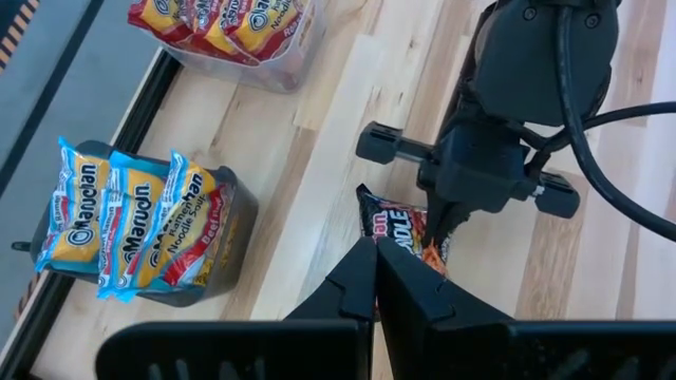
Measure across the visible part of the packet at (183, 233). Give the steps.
True size ≈ 12.0 cm
Opposite edges: (161, 291), (207, 171)
Size in the image = √((207 - 161)² + (291 - 171)²) = 129 px
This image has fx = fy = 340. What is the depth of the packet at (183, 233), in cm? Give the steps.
Depth = focal length · true size / size in the image = 340 · 12.0 / 129 = 31.6 cm
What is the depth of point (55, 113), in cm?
149.5
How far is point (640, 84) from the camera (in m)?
0.393
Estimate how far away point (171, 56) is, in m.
0.465
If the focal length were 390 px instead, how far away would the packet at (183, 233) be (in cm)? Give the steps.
Depth = focal length · true size / size in the image = 390 · 12.0 / 129 = 36.3 cm
